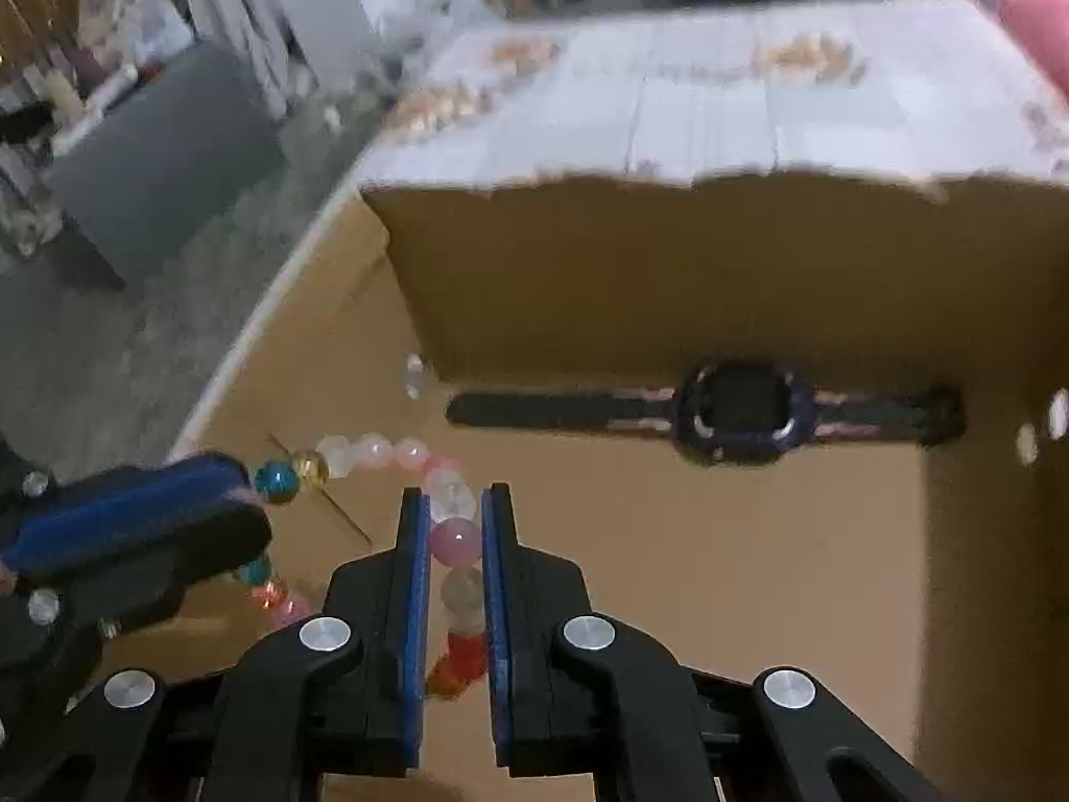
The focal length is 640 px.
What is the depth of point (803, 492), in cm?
22.1
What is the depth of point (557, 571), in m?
0.09
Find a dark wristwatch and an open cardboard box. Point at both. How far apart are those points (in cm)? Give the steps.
Dark wristwatch: pixel (734, 409), depth ≈ 24.0 cm
Open cardboard box: pixel (739, 283), depth ≈ 22.0 cm
Offset across the image ≈ 4.9 cm
Depth offset = 24.0 - 22.0 = 2.0 cm
Distance = sqrt(offset across the image^2 + depth offset^2) = sqrt(4.9^2 + 2.0^2) = 5.3 cm
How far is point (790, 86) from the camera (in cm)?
40.7
